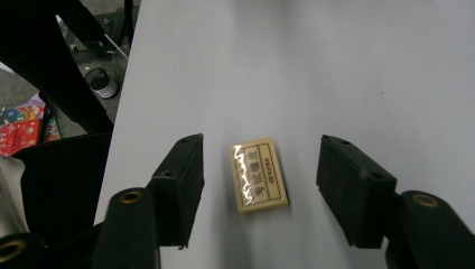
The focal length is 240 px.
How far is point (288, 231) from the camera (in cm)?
11.4
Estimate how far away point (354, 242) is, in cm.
7.2
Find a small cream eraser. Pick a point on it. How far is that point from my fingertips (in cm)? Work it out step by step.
Where the fingertips would meet: at (256, 148), depth ~ 11.2 cm
Small cream eraser: at (258, 175), depth ~ 11.3 cm
Ahead = object depth - fingertip depth = 11.3 - 11.2 = 0.1 cm
Right of the fingertips ~ 0.1 cm
Down from the fingertips ~ 1.3 cm
Straight-line distance = sqrt(ahead**2 + right**2 + down**2) = sqrt(0.1**2 + 0.1**2 + 1.3**2) = 1.3 cm
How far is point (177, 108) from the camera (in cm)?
15.2
